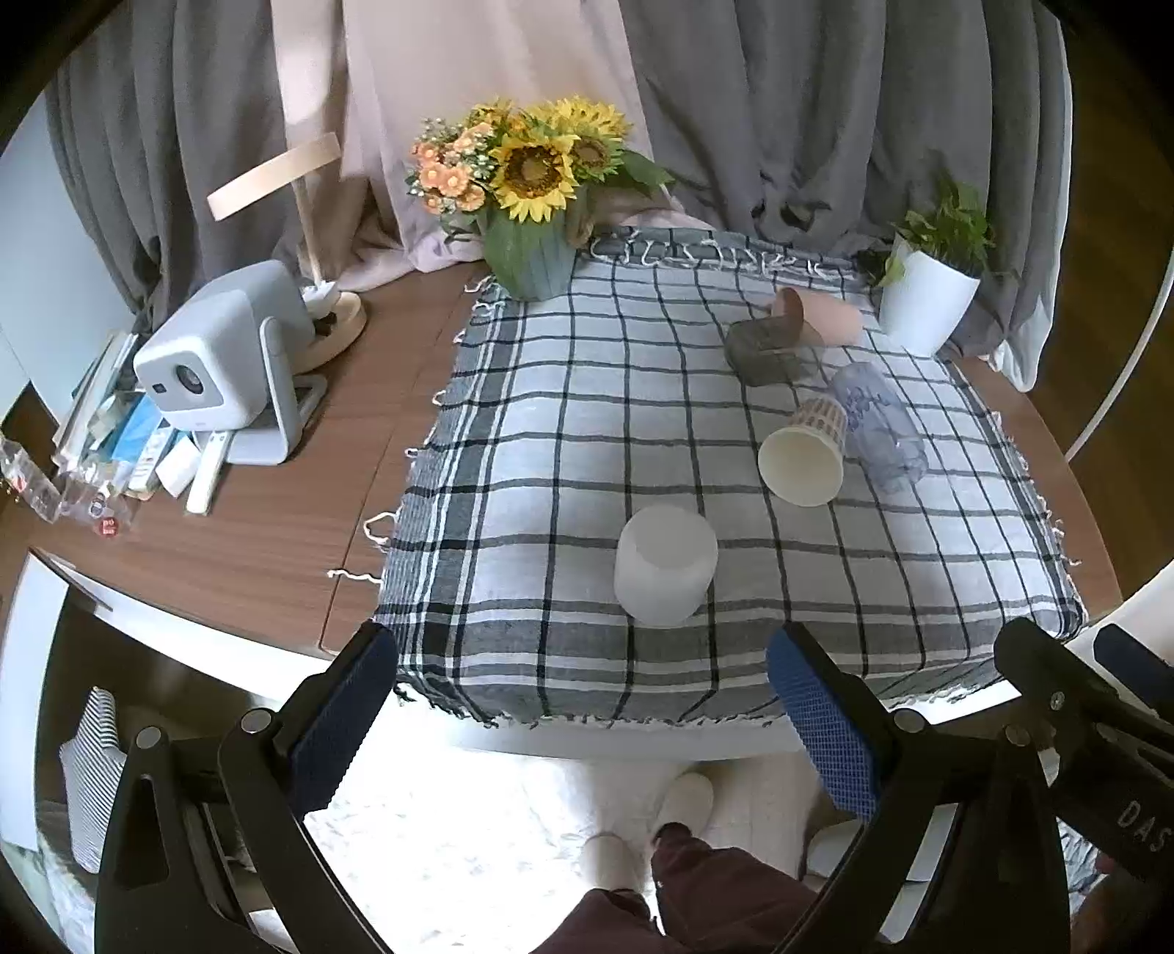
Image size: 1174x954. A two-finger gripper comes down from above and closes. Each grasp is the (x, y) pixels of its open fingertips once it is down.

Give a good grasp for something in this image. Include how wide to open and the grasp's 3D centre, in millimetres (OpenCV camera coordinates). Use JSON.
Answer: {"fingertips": [[602, 552], [724, 582]], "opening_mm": 84, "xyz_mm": [54, 46, 292]}

